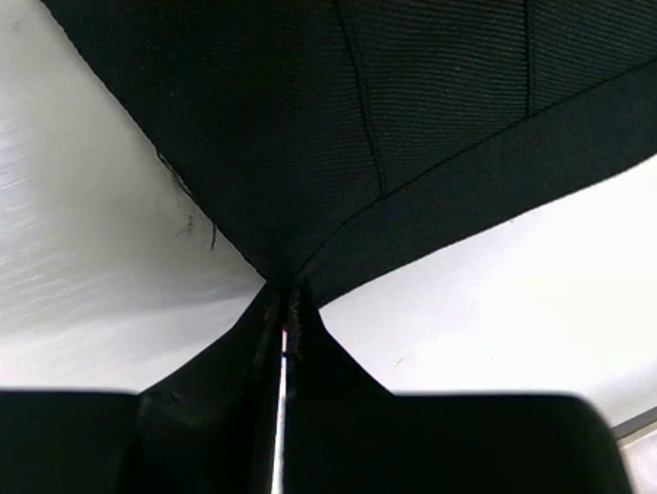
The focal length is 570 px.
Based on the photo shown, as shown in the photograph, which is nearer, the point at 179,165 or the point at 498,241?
the point at 179,165

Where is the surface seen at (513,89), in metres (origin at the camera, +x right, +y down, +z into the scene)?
(0.042, -0.036, 0.131)

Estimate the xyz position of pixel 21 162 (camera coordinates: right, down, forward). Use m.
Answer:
(-0.058, -0.016, 0.105)

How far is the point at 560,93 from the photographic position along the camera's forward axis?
0.137 meters

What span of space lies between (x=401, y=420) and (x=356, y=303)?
5.56 inches

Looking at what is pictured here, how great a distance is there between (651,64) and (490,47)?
50mm

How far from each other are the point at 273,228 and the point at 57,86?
0.183 ft

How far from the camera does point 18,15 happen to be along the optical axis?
0.289ft

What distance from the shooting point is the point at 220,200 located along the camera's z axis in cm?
12.4

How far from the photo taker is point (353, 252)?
0.494 feet

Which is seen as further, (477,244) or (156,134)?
(477,244)

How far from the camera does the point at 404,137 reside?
12.9 cm

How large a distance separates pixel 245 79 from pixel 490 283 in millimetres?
122

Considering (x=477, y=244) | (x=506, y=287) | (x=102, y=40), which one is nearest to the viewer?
(x=102, y=40)

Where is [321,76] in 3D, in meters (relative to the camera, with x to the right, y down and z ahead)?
(-0.001, -0.033, 0.111)

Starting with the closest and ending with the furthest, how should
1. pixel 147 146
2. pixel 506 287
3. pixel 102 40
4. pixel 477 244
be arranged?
pixel 102 40
pixel 147 146
pixel 477 244
pixel 506 287

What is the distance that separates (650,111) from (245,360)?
129 mm

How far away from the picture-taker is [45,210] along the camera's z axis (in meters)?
0.113

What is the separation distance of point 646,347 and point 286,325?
0.247 metres

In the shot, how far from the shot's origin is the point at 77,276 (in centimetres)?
12.8

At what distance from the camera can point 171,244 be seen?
13.2cm

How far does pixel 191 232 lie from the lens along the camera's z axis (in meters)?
0.132
